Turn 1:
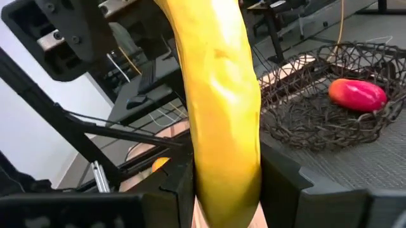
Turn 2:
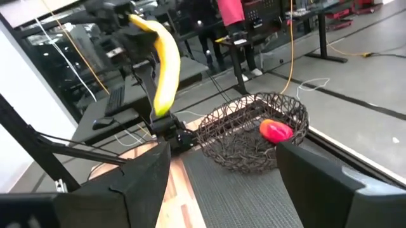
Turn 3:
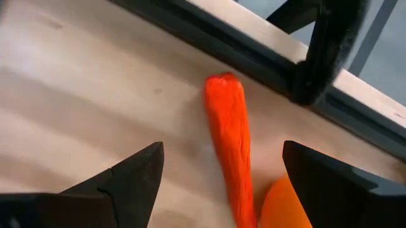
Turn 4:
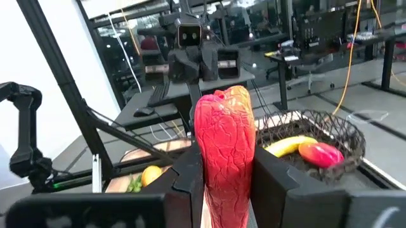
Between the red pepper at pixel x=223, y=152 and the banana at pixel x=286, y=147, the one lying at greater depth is the banana.
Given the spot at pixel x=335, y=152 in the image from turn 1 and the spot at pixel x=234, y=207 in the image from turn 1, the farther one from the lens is the spot at pixel x=335, y=152 in the image from turn 1.
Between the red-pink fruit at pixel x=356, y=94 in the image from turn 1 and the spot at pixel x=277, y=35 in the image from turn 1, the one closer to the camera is the red-pink fruit at pixel x=356, y=94 in the image from turn 1.
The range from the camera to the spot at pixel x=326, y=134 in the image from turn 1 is 33.5 centimetres.
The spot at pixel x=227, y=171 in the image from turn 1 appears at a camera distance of 8.2 centimetres.
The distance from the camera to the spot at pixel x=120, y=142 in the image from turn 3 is 14.1 centimetres.
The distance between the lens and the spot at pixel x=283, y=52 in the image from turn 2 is 386.2 centimetres.
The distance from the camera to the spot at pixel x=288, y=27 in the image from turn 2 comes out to 235.7 centimetres.
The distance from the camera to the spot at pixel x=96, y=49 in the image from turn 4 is 347.1 centimetres.
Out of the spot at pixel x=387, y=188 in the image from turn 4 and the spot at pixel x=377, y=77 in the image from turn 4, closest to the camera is the spot at pixel x=387, y=188 in the image from turn 4.
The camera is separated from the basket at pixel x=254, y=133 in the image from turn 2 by 69.3 centimetres.
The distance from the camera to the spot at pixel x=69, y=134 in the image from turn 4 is 310.7 centimetres.
